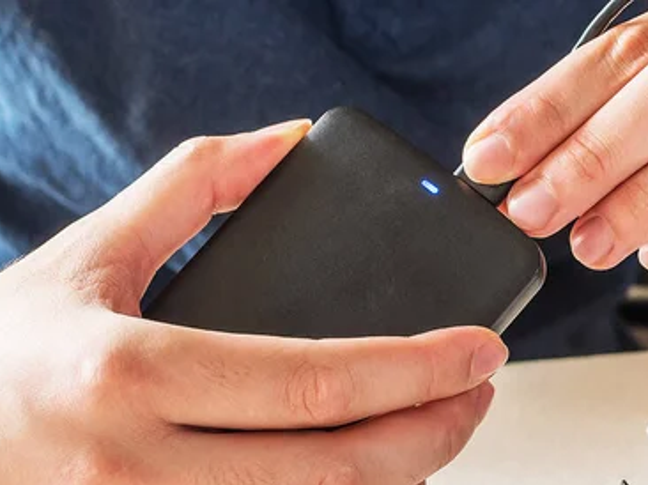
gripper aperture needed for the black external hard drive at column 356, row 246?
roughly 72mm

How long is the black external hard drive at column 356, row 246 from one end to the other?
That's around 116mm.

From the camera, how far is the black external hard drive at column 356, row 246?
Approximately 607mm.

